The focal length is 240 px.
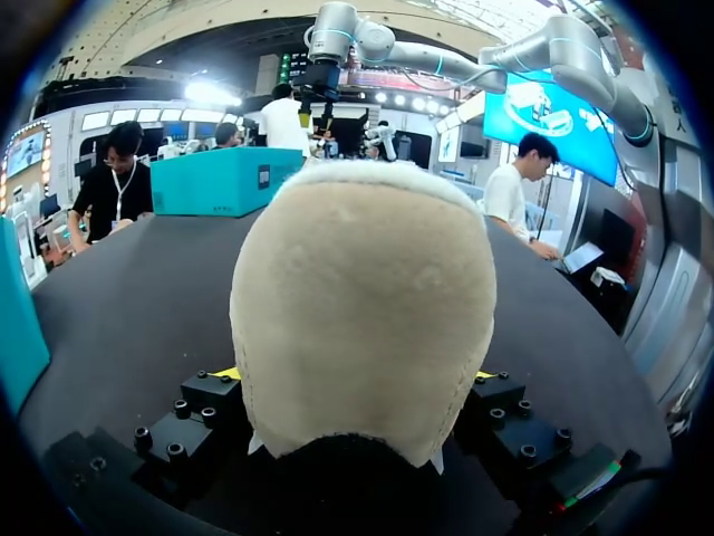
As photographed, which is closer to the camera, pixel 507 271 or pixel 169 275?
pixel 169 275

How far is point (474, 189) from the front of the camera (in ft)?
6.342

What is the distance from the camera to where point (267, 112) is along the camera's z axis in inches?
57.44

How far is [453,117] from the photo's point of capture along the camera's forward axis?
15.065ft

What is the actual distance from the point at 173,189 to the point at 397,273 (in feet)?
1.906

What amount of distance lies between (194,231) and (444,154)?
6183mm

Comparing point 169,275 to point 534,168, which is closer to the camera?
point 169,275

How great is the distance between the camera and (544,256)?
3.017 feet

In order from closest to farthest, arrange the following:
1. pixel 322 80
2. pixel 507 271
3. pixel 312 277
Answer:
1. pixel 312 277
2. pixel 507 271
3. pixel 322 80

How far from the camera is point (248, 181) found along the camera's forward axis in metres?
0.415

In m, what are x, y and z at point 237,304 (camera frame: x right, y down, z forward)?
(-0.029, 0.008, 0.053)

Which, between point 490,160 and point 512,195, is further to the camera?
point 490,160

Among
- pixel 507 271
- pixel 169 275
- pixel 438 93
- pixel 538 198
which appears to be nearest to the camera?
pixel 169 275

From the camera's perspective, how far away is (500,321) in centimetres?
19.9

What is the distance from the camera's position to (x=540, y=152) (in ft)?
2.456

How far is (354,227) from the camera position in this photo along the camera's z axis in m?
0.046

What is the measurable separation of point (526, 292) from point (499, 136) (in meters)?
1.434

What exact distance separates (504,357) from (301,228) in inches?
7.36

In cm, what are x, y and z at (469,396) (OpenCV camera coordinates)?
(4.1, 4.5, 7.0)

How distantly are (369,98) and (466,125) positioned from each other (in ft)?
8.144

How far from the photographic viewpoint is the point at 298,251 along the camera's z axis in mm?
47

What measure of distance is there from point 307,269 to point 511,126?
1703 millimetres

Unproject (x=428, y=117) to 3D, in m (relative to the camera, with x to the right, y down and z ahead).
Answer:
(1.904, -3.978, 4.887)
